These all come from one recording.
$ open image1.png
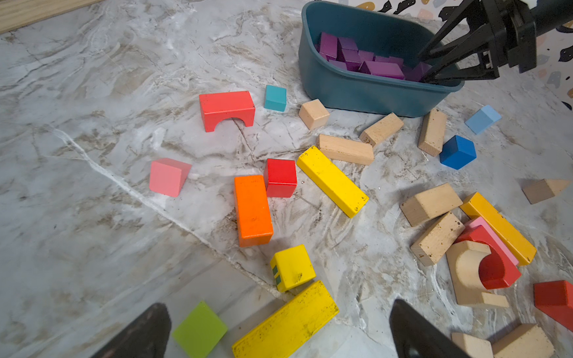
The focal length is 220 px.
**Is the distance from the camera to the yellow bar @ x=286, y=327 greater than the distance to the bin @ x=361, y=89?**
no

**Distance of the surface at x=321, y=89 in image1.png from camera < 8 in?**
no

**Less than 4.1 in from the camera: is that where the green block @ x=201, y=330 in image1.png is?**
no

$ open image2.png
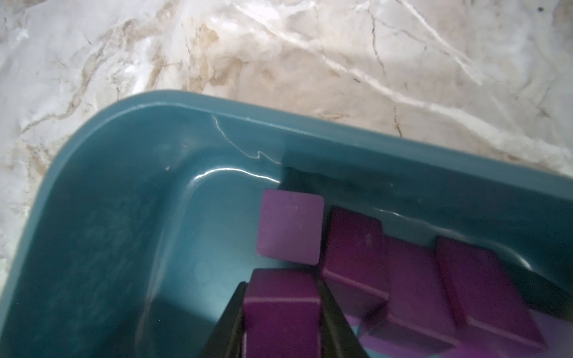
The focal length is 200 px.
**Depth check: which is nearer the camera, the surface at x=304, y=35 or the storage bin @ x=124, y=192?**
the storage bin @ x=124, y=192

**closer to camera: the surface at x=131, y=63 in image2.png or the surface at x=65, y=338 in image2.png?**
the surface at x=65, y=338 in image2.png

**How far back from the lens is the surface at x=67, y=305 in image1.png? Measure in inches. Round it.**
approx. 6 in

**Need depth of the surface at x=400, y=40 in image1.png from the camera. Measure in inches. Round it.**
approx. 16 in

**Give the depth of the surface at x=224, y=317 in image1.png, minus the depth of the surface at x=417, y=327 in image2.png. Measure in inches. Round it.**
4 in

